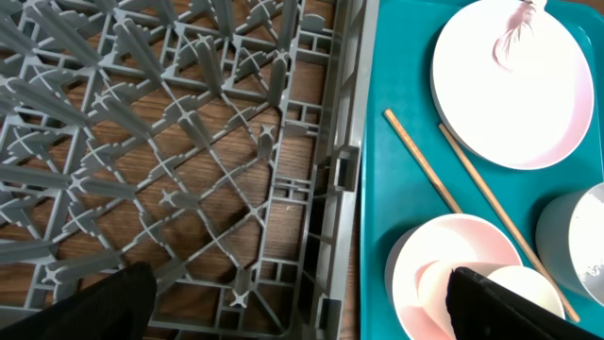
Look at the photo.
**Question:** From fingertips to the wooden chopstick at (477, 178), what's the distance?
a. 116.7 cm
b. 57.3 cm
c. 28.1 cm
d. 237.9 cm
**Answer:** c

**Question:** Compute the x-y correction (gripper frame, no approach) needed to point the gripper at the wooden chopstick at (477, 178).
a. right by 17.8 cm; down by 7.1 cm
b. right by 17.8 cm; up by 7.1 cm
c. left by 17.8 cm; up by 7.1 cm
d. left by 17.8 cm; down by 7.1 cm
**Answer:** a

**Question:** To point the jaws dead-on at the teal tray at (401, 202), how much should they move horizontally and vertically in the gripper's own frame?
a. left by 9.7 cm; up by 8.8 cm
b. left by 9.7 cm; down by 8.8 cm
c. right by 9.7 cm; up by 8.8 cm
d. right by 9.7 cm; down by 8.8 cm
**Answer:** d

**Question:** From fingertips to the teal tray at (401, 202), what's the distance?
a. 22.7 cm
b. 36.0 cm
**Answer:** a

